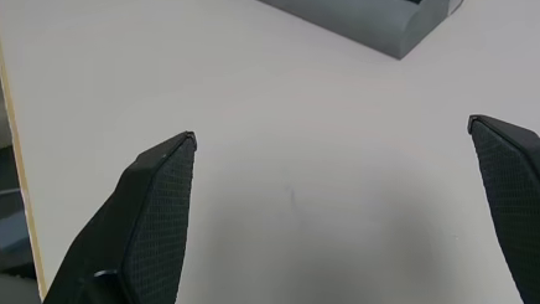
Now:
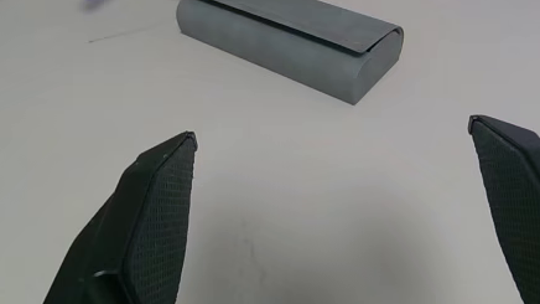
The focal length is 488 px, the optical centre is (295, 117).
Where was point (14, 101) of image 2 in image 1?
[59, 47]
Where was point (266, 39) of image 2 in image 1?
out of view
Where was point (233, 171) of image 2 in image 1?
[274, 120]
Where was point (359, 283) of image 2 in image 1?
[402, 232]
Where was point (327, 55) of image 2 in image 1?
[374, 7]
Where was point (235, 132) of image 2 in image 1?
[278, 82]
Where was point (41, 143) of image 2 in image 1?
[85, 87]
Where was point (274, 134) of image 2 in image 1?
[317, 86]
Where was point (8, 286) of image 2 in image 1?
[52, 218]
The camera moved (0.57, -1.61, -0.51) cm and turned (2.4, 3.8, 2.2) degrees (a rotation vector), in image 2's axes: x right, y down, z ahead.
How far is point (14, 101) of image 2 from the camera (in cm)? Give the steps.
In image 1: (59, 47)
Lens distortion: small
With the camera's turn undone = (59, 47) rotated by (-2.4, -3.8, -2.2) degrees = (17, 76)
Disparity in y = 76 - 101 = -25 px
Pixels from centre = 76 - 117 = -41 px
Depth = (focal length * move down - pixels from centre * move ahead) / disparity = (488 * (-1.61) - (-41) * (-0.51)) / (-25) = (-785.68 - 20.91) / (-25) = -806.59 / (-25) = 32.3 cm
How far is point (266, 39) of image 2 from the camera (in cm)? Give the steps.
In image 1: out of view, so can't triangulate
Estimated depth ~ 32.0 cm
